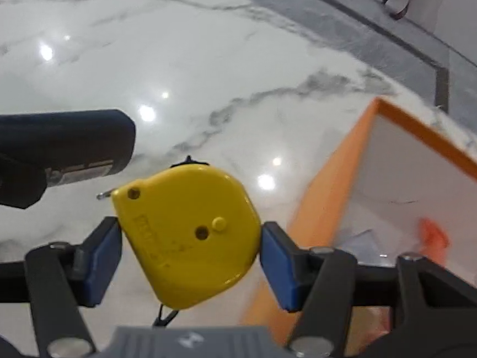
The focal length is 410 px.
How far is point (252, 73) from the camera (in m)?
0.451
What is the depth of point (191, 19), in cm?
48.7
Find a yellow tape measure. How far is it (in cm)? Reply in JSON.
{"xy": [190, 235], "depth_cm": 13.9}
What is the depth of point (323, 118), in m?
0.432
